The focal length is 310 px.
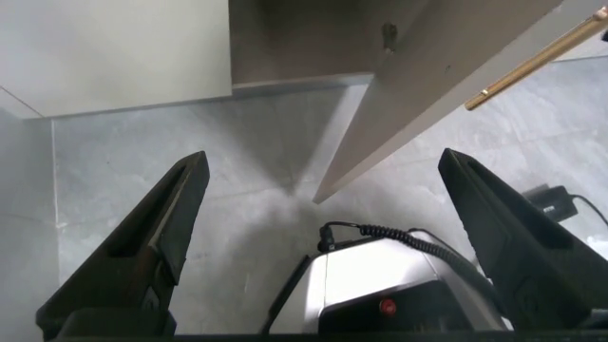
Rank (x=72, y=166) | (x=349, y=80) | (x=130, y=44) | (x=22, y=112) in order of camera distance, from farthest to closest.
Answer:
(x=349, y=80) > (x=72, y=166) > (x=22, y=112) > (x=130, y=44)

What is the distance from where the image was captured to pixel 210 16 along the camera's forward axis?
495mm

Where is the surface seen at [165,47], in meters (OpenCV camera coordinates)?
(-0.235, -0.223, 0.535)

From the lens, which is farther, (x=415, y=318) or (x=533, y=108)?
(x=533, y=108)

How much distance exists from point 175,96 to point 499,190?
2.326 ft

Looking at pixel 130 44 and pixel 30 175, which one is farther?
pixel 30 175

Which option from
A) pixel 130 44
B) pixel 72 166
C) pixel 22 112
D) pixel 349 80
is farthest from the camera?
pixel 349 80

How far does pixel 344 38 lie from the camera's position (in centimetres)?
82.7

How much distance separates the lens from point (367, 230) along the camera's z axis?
0.595 m

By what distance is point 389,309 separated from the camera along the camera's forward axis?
55.2 centimetres

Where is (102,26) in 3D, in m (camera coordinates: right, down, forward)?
(-0.295, -0.222, 0.456)

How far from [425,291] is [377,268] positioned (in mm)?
104

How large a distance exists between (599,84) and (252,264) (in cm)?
142.8

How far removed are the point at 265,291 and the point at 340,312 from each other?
25.1 centimetres

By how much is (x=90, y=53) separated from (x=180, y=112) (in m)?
0.322

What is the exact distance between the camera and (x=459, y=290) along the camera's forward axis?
590mm

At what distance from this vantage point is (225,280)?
28.70 inches

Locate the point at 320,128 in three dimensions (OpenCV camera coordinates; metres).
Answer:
(0.054, -0.135, 0.896)

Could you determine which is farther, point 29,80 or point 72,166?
point 72,166

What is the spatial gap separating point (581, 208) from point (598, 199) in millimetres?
84

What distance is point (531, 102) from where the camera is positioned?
1.073 m

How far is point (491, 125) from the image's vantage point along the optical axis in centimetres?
101.2

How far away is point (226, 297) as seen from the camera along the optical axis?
0.718m
